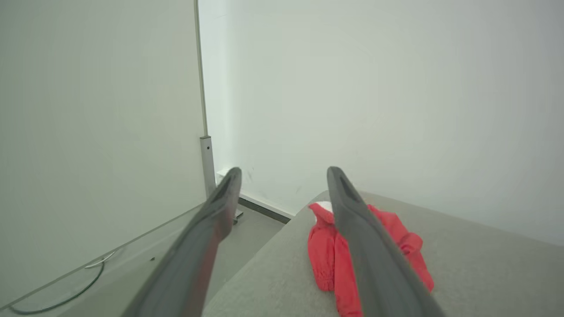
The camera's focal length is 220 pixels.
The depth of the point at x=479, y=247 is 36.9 cm.
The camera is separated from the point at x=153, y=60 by 64.2 cm.
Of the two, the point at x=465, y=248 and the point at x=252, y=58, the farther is the point at x=252, y=58.
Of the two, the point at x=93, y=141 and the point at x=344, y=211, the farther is the point at x=93, y=141.
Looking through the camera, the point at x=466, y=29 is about 47.1 cm away.
